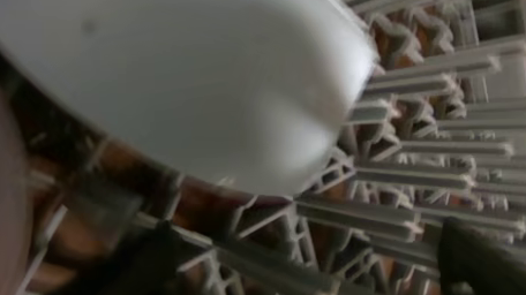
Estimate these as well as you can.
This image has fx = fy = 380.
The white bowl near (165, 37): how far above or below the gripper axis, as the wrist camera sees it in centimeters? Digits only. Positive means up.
5.3
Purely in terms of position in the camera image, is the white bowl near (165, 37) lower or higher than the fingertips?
higher
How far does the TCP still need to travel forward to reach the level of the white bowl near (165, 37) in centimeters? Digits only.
0.8
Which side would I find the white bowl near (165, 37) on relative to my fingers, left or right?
left
